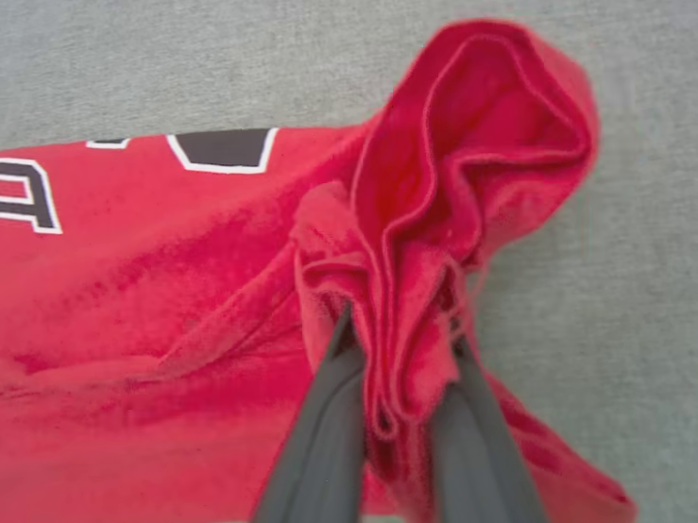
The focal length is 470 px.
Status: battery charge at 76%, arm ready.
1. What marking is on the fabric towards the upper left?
Dark shapes outlined in white
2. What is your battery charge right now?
Your battery charge is at 76%.
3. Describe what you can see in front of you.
A red piece of fabric, which looks like a garment, lies on a plain grey surface. Its folds are bunched up between the two dark fingers of your gripper. Part of a dark print with white edging shows on the left.
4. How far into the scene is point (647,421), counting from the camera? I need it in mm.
~129mm
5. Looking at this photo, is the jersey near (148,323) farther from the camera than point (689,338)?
yes
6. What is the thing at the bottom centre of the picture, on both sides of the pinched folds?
Those are the dark grey fingers of your gripper.
